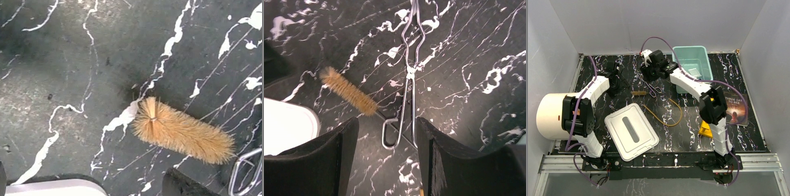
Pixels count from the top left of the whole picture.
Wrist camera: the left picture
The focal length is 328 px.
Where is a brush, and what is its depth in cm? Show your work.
Location: (184, 132)
Edge pixels: (176, 151), (191, 117)
Span in pixels = sqrt((191 - 176)^2 + (151 - 117)^2) = 37 px
Real span: about 2.4 cm
Depth = focal length * real span / span in pixels = 328 * 2.4 / 37 = 21.3 cm
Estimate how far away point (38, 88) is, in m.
0.194
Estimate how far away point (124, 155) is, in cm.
23.5
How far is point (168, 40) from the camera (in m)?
0.201
